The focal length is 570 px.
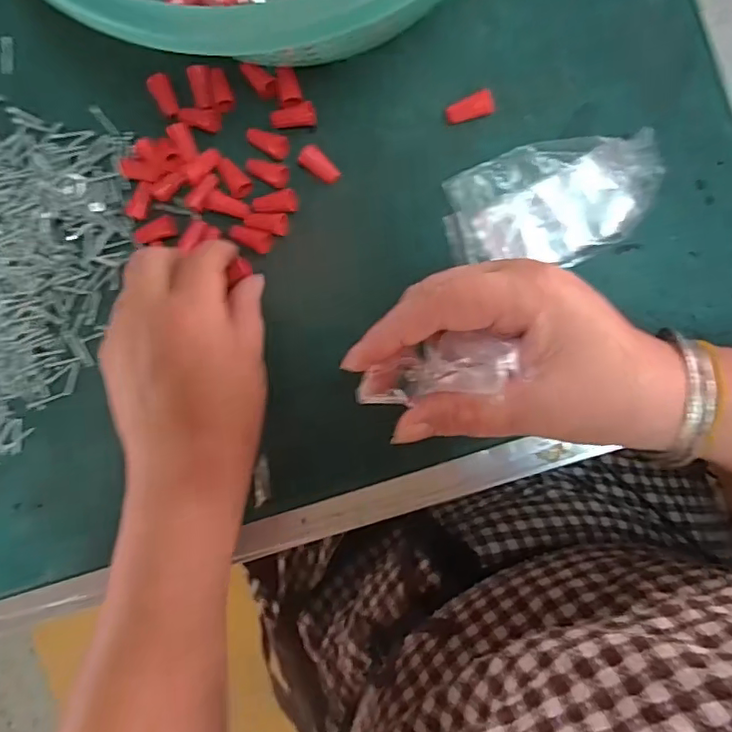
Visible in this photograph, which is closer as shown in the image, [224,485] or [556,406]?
[556,406]

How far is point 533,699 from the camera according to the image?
216 mm

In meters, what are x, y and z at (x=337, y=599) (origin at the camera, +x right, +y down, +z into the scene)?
(-0.021, 0.171, 0.422)

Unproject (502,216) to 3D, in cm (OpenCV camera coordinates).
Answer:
(7.1, -7.8, 29.6)

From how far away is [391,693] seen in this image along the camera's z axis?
0.998 feet

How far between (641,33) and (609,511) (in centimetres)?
28.4

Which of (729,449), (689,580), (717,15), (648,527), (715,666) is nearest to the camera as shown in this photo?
(715,666)

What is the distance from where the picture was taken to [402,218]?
1.030 ft

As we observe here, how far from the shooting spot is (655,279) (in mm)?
295

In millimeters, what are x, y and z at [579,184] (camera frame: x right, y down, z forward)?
(109, -93, 289)

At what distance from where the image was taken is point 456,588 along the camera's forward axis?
0.36 meters

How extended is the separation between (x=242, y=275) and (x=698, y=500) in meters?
0.35

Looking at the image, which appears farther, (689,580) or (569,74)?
(569,74)

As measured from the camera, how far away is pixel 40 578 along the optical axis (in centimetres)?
35.6

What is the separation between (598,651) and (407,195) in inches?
9.12

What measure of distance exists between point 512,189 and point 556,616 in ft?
0.70

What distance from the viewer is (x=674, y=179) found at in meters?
0.29

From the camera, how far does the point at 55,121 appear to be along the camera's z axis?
0.34m

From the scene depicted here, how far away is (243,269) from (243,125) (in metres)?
0.08

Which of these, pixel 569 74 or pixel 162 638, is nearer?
pixel 162 638

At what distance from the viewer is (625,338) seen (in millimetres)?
223

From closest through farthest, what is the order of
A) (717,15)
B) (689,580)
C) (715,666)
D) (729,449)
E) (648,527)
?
1. (715,666)
2. (729,449)
3. (689,580)
4. (717,15)
5. (648,527)

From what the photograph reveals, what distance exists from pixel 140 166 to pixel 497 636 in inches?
12.49
